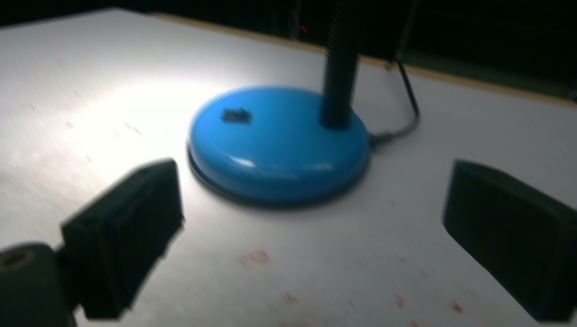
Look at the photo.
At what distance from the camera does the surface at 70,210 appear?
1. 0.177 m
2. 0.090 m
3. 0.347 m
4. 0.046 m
1.
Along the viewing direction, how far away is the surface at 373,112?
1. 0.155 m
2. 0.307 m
2.
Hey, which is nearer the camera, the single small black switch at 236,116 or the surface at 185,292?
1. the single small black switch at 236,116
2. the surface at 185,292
2.
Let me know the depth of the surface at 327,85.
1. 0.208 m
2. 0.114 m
1.
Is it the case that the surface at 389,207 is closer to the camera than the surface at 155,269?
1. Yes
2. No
2.
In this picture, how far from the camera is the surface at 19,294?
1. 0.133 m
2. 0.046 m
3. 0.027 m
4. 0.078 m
2.
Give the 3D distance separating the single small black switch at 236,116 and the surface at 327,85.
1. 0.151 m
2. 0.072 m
2.
